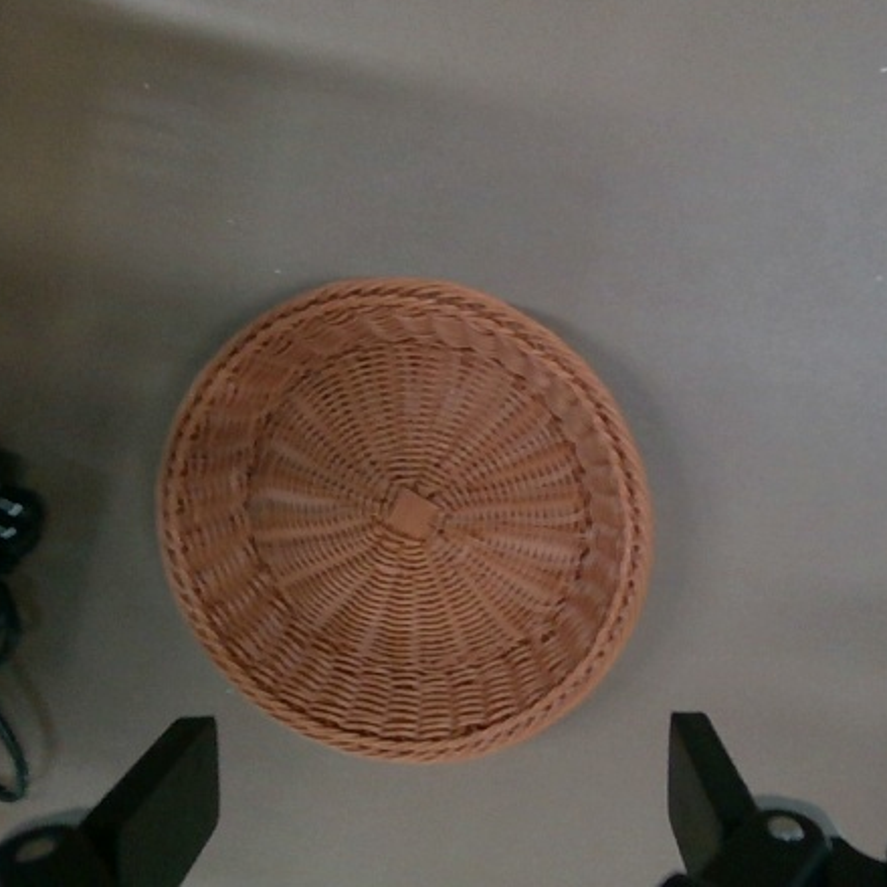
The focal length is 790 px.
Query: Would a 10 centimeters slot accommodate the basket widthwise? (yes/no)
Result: no
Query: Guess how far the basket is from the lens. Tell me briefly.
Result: It's 50.1 centimeters away.
